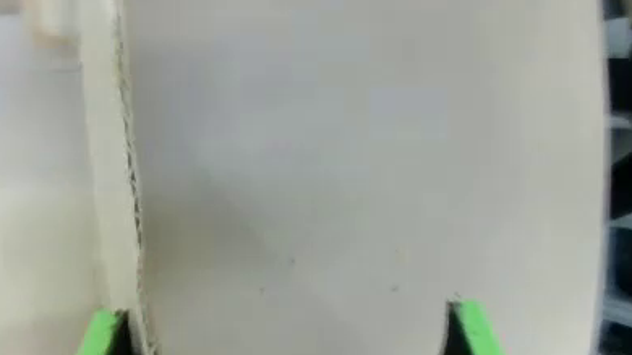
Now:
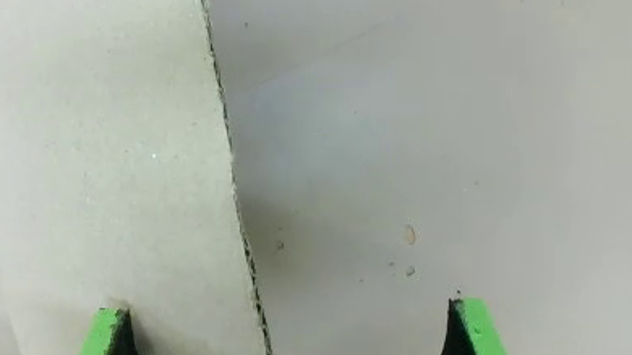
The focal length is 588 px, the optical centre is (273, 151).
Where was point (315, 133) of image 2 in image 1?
[330, 167]
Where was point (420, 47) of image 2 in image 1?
[418, 101]
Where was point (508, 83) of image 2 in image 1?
[483, 135]
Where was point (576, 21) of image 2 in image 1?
[540, 87]
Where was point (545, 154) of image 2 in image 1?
[508, 196]
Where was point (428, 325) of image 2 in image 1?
[407, 335]
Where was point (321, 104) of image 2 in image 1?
[337, 142]
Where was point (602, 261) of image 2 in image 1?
[548, 288]
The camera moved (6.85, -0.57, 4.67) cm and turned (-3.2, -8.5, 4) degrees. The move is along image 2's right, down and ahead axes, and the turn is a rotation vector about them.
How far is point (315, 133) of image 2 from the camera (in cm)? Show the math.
In image 1: (330, 167)
Lens distortion: small
With the camera's turn undone = (330, 167) rotated by (3.2, 8.5, -4) degrees = (420, 127)
Disparity in x = 420 - 315 = 105 px
Pixels from centre = 420 - 273 = 147 px
Depth = (focal length × move right - pixels from centre × move ahead) / disparity = (588 × 6.85 - 147 × 4.67) / 105 = (4027.8 - 686.49) / 105 = 3341.31 / 105 = 31.8 cm
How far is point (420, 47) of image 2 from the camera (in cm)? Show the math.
In image 1: (418, 101)
Lens distortion: small
With the camera's turn undone = (418, 101) rotated by (3.2, 8.5, -4) degrees = (511, 51)
Disparity in x = 511 - 420 = 91 px
Pixels from centre = 511 - 273 = 238 px
Depth = (focal length × move right - pixels from centre × move ahead) / disparity = (588 × 6.85 - 238 × 4.67) / 91 = (4027.8 - 1111.46) / 91 = 2916.34 / 91 = 32.0 cm
